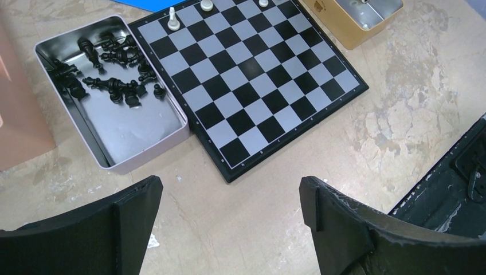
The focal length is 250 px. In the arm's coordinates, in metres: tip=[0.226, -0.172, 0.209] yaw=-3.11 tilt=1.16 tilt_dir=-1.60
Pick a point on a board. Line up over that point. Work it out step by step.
Board: at (258, 75)
Where the gripper would land: (219, 204)
Error right in the picture ~ 0.053 m
Error up in the picture ~ 0.189 m
Picture right, in the arm's axes = (cos(yaw), sin(yaw)) = (cos(-3.11), sin(-3.11)) = (-1.000, -0.032)
Picture up, in the arm's axes = (-sin(yaw), cos(yaw)) = (0.032, -1.000)
Move = error right * picture right + error up * picture up = 0.053 * (-1.000, -0.032) + 0.189 * (0.032, -1.000) = (-0.047, -0.191) m
Target = tip + move = (0.226, -0.172) + (-0.047, -0.191) = (0.179, -0.363) m
Distance to move = sqrt((-0.047)**2 + (-0.191)**2) = 0.197 m
Lined up already (within 0.02 m)? 0.197 >= 0.02, so no
